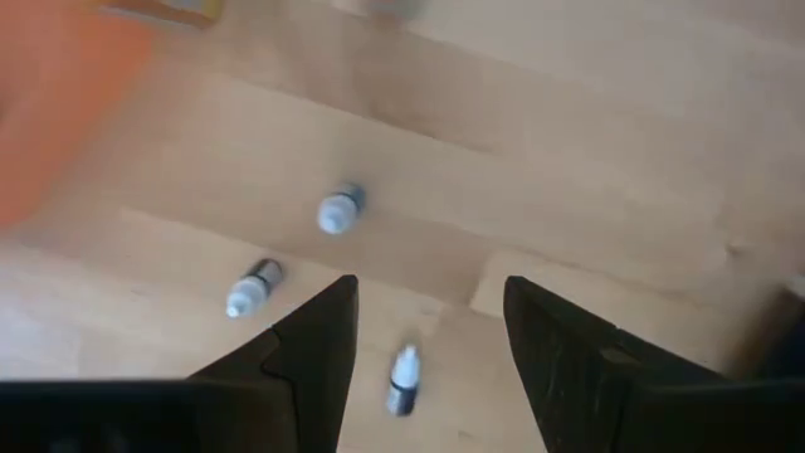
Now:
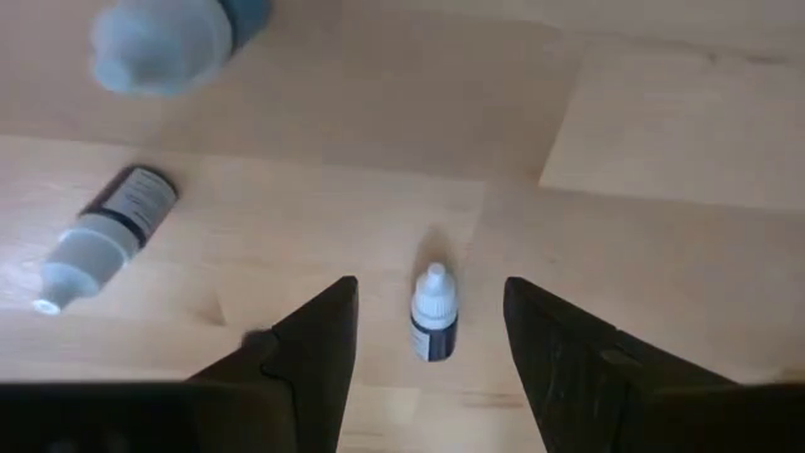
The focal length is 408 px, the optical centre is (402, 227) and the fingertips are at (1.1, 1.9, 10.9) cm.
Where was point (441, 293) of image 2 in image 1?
[412, 362]
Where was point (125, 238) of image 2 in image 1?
[264, 290]
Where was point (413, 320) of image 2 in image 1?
[391, 381]
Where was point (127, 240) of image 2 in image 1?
[265, 291]
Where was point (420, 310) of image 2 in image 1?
[397, 373]
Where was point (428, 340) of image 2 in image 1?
[398, 397]
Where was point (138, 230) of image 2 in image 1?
[269, 288]
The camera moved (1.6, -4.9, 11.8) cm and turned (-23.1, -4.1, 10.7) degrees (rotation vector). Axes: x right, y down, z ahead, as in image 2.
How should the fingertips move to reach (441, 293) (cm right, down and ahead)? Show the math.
In image 1: (412, 362)
Lens distortion: small
Corrected for the turn = (412, 362) rotated by (23.1, 4.1, -10.7) degrees = (449, 187)
Shift in y = 187 − 293 = -106 px
Pixels from centre = 187 − 227 = -40 px
Depth = (focal length × move down − pixels from centre × move ahead) / shift = (408 × (-4.9) − (-40) × 11.8) / (-106) = (-1999.2 − (-472)) / (-106) = -1527.2 / (-106) = 14.4 cm
Right of the camera = (x − centre x) × depth / focal length = (441 − 402) × 14.4 / 408 = 1.4 cm
Down from the camera = (y − centre y) × depth / focal length = (293 − 227) × 14.4 / 408 = 2.3 cm
Offset = (right, down, depth) − fingertips = (1.4, 2.3, 14.4) − (1.1, 1.9, 10.9) = (0.3, 0.4, 3.5) cm
Between the fingers? no
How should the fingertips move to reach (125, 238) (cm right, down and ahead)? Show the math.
In image 1: (264, 290)
Lens distortion: small
Corrected for the turn = (264, 290) rotated by (23.1, 4.1, -10.7) degrees = (293, 146)
Shift in x = 293 − 125 = 168 px
Pixels from centre = 293 − 402 = -109 px
Depth = (focal length × move right − pixels from centre × move ahead) / shift = (408 × 1.6 − (-109) × 11.8) / 168 = (652.8 − (-1286.2)) / 168 = 1939 / 168 = 11.5 cm
Right of the camera = (x − centre x) × depth / focal length = (125 − 402) × 11.5 / 408 = -7.8 cm
Down from the camera = (y − centre y) × depth / focal length = (238 − 227) × 11.5 / 408 = 0.3 cm
Offset = (right, down, depth) − fingertips = (-7.8, 0.3, 11.5) − (1.1, 1.9, 10.9) = (-8.9, -1.6, 0.6) cm
Between the fingers? no
